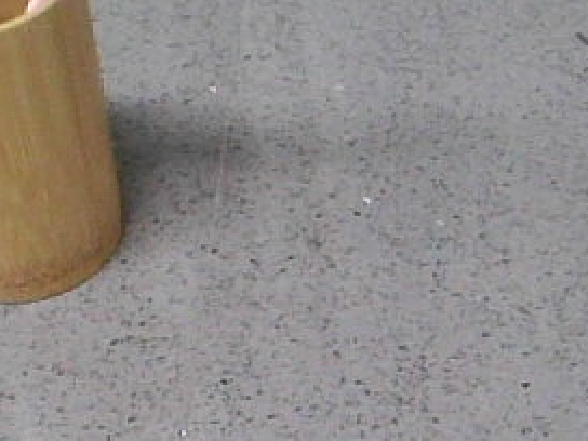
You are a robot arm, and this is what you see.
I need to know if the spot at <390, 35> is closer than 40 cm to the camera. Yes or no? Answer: no
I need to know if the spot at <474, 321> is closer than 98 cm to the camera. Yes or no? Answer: yes
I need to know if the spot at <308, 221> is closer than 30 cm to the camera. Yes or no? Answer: no
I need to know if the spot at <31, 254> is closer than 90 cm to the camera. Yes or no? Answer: yes
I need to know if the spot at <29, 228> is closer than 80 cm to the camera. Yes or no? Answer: yes
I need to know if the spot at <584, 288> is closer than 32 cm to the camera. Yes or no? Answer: no
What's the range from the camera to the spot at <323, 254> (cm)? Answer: 42.7 cm
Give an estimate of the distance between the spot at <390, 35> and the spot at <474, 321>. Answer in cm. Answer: 17.6 cm
